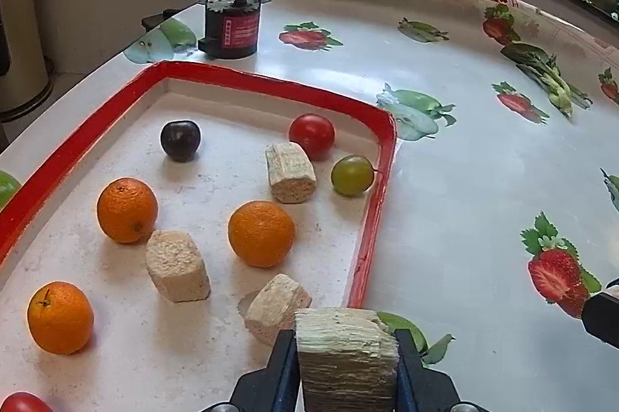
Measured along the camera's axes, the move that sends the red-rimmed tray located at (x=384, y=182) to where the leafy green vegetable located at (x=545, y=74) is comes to 0.280 m right, 0.216 m up and 0.247 m forward.
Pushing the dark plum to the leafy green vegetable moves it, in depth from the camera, farther
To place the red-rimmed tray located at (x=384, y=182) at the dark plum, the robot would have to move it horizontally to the left in the image.
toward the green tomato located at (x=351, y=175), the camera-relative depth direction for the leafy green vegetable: closer
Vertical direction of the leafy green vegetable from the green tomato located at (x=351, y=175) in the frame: up
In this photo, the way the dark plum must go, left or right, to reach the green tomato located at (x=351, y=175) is right.
